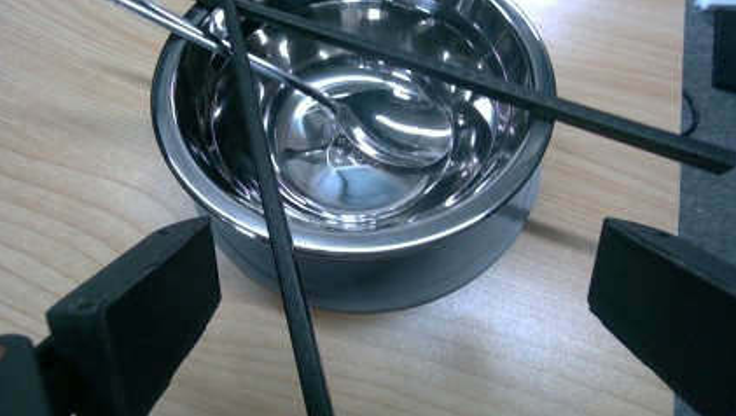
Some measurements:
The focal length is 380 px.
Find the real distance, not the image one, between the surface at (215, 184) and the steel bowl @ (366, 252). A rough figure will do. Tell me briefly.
Estimated: 5 centimetres.
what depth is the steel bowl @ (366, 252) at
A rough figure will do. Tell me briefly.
Estimated at 11 centimetres.
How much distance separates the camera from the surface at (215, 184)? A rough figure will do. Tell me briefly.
Roughly 11 centimetres from the viewpoint.
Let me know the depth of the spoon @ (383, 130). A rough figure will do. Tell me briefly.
Roughly 16 centimetres from the viewpoint.
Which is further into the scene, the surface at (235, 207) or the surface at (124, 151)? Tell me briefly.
It's the surface at (124, 151).
